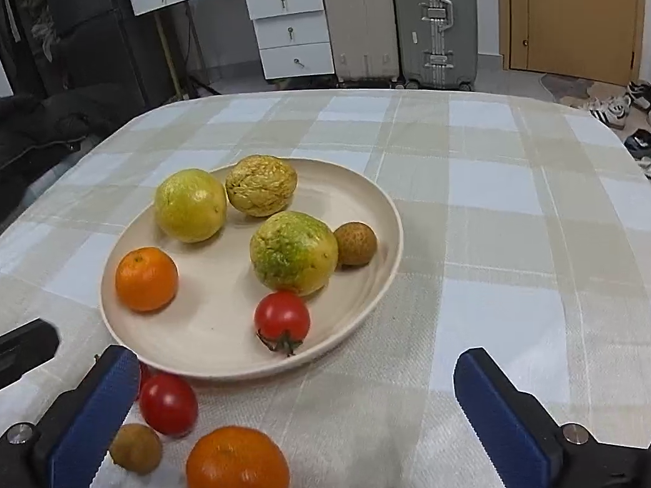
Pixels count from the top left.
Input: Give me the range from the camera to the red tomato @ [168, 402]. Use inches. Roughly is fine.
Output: Around 7 in.
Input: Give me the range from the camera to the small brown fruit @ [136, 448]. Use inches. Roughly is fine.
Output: Around 6 in.
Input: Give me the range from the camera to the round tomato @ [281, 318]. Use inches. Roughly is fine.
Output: Around 8 in.
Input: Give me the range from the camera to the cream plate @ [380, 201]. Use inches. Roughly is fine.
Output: Around 11 in.
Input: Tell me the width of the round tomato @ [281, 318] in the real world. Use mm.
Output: Around 31 mm.
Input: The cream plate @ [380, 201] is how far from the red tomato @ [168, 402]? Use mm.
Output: Around 194 mm.
